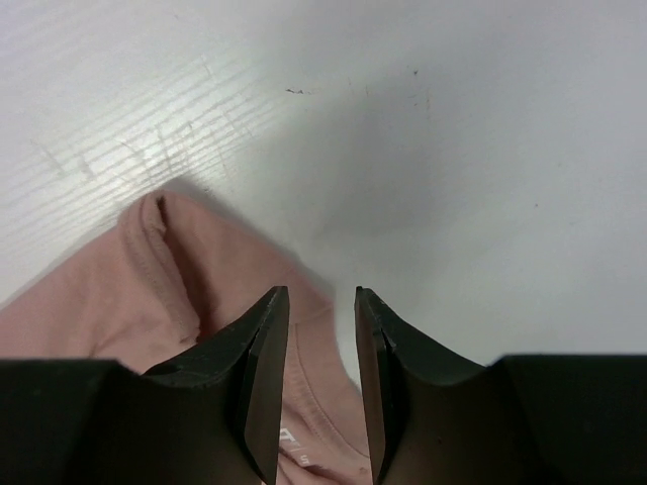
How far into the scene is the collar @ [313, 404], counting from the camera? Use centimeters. 20.3 centimeters.
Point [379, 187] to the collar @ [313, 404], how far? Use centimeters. 11.5 centimeters.
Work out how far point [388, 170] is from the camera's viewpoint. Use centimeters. 16.6 centimeters.
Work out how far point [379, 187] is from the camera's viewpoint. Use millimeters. 168 millimeters.
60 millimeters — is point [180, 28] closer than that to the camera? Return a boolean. False
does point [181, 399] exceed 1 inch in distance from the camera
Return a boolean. True
